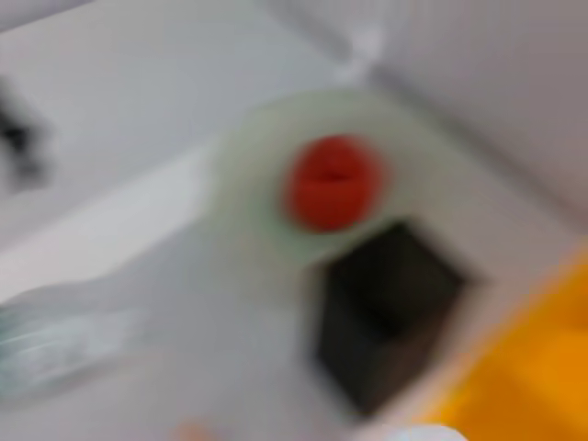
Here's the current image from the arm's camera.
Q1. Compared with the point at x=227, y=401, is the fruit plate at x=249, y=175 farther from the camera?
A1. yes

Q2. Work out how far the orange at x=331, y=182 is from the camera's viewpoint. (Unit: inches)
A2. The camera is 18.7 inches from the orange at x=331, y=182.

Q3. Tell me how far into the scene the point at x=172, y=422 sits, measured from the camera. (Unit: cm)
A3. 38.4 centimetres.

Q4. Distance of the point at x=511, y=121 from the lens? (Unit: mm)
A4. Around 559 millimetres.

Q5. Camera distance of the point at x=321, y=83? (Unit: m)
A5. 0.634 metres from the camera.

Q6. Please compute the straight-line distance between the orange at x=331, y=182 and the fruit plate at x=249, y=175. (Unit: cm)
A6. Around 8.5 centimetres, point to point.

